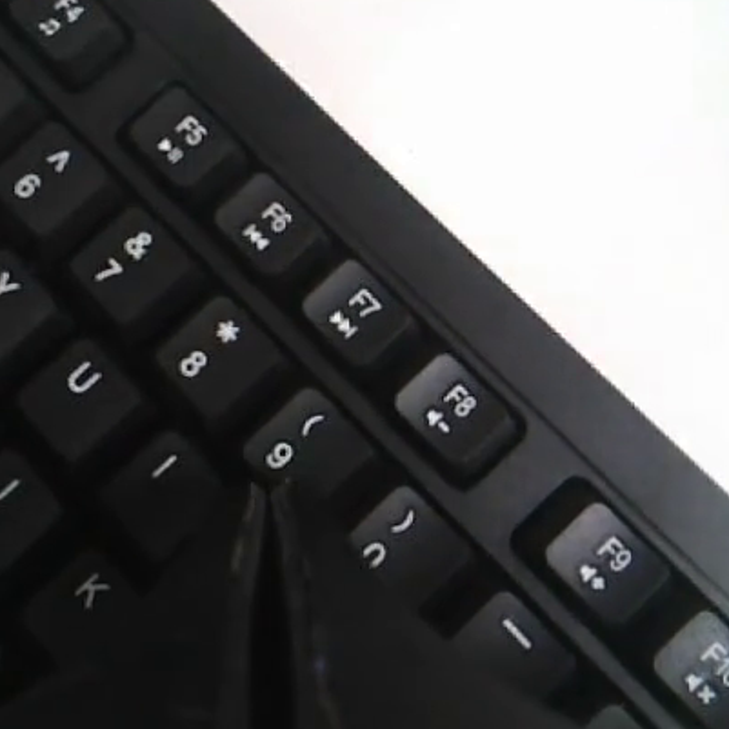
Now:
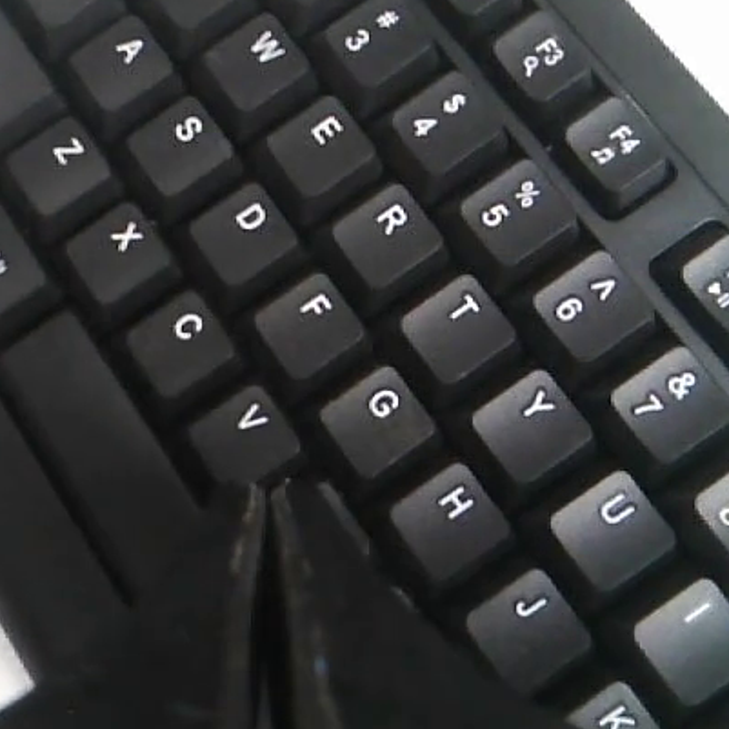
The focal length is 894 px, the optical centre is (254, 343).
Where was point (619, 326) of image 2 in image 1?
[75, 195]
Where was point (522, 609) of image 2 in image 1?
out of view
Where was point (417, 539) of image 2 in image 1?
out of view
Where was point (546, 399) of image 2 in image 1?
[10, 279]
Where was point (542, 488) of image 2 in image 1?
[15, 369]
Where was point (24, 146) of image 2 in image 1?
out of view
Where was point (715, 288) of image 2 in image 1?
[165, 144]
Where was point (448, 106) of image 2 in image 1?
out of view
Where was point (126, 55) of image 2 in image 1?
out of view
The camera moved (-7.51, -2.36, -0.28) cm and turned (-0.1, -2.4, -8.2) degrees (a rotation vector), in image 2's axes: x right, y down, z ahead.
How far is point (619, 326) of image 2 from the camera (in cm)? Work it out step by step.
In image 1: (75, 195)
Lens distortion: small
Corrected for the turn = (75, 195) rotated by (0.1, 2.4, 8.2) degrees = (136, 173)
Disparity in x = 136 - 619 = -483 px
Pixels from centre = 136 - 254 = -118 px
Depth = (focal length · move right - pixels from centre · move ahead) / disparity = (894 · (-7.51) - (-118) · (-0.28)) / (-483) = (-6713.94 - 33.04) / (-483) = -6746.98 / (-483) = 14.0 cm
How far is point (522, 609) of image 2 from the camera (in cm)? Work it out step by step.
In image 1: out of view, so can't triangulate
Depth ≈ 13.5 cm
